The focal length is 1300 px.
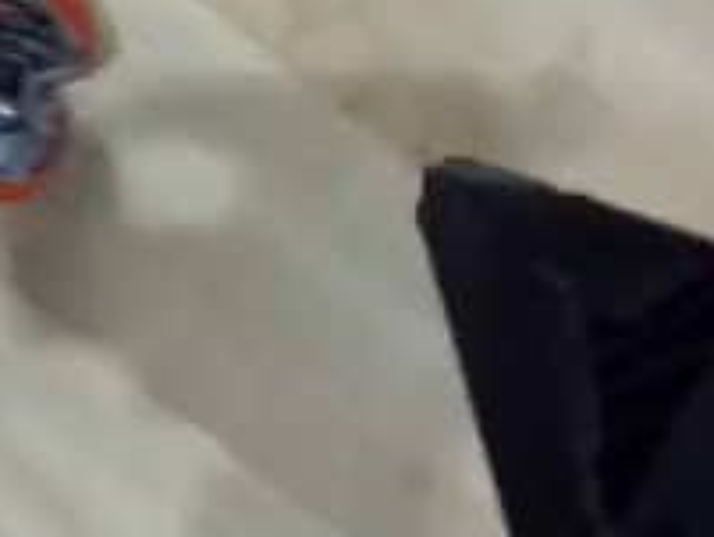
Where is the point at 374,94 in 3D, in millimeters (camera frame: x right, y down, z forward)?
(7, -69, 521)

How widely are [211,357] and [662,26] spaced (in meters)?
0.222

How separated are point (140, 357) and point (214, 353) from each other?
0.030 meters

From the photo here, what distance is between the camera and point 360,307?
53.1 centimetres

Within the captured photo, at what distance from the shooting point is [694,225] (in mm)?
552

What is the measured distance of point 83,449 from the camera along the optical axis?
51.8cm

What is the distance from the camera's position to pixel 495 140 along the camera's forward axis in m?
0.532

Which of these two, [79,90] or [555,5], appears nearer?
[79,90]

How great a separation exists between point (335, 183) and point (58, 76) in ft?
0.404

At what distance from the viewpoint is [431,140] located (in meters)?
0.527

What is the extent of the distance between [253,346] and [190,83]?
10.8 centimetres

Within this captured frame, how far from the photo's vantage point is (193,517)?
0.530 metres

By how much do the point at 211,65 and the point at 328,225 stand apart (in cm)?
7.9

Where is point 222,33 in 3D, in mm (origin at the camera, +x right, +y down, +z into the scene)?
(-52, -92, 506)

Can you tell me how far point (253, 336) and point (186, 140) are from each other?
82 millimetres

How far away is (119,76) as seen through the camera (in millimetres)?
500

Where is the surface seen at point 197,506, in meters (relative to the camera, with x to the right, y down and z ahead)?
(-0.065, 0.094, 0.529)

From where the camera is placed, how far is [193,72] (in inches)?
19.90

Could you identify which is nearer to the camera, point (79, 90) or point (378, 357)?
point (79, 90)

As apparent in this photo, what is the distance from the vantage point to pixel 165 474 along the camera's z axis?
0.525 meters
